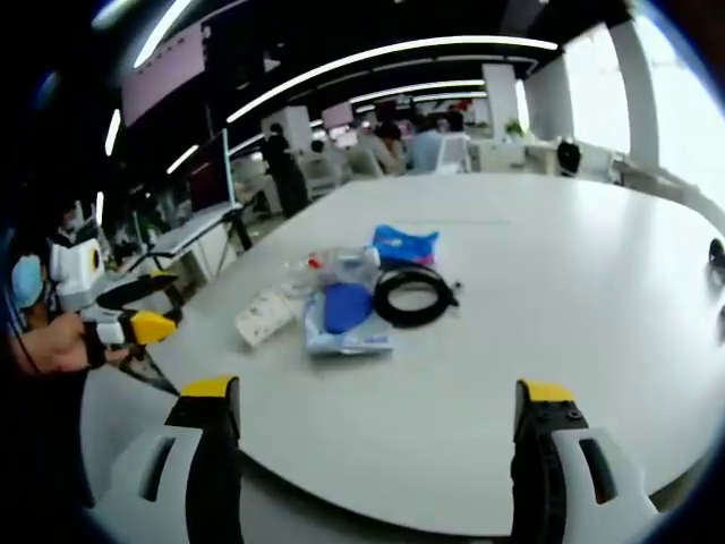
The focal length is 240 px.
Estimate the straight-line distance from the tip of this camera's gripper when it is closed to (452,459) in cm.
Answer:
12.0

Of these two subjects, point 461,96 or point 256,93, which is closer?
point 256,93

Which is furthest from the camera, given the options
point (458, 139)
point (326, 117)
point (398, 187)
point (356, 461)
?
point (326, 117)

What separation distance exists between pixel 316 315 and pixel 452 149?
226.1 cm

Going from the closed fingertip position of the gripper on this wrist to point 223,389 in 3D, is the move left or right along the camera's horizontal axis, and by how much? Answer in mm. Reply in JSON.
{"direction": "left", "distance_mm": 77}

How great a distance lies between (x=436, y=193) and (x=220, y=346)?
0.752 meters

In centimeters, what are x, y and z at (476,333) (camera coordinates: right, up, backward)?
(12.4, -7.0, -26.7)

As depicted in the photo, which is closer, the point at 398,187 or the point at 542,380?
the point at 542,380

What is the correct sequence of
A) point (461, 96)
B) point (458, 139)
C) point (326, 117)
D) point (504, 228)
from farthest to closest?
point (461, 96)
point (326, 117)
point (458, 139)
point (504, 228)

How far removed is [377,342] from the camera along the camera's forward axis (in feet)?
0.893

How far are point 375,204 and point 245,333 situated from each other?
60.8cm

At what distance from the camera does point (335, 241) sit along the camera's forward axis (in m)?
0.579

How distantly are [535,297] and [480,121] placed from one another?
6.121 meters

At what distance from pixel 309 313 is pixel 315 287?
0.070 metres

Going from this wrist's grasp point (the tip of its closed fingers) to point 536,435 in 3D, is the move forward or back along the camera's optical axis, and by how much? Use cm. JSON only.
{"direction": "back", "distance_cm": 7.4}

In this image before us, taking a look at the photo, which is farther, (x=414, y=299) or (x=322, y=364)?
(x=414, y=299)

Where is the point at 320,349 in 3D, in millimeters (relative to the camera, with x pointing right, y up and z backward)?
(-62, -84, -261)

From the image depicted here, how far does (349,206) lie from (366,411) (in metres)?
0.719

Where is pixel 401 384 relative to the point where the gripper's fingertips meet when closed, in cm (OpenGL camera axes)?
(1.7, -5.9, -10.6)

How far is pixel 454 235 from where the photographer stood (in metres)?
0.488

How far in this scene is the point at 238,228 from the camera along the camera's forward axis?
782mm

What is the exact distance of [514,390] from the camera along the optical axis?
0.192m

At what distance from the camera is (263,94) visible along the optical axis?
3342 millimetres

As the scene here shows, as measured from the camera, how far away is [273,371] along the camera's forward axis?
0.277m

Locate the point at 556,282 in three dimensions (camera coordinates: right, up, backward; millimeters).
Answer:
(287, -10, -298)

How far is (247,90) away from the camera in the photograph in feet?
9.856

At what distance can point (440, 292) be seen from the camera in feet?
1.073
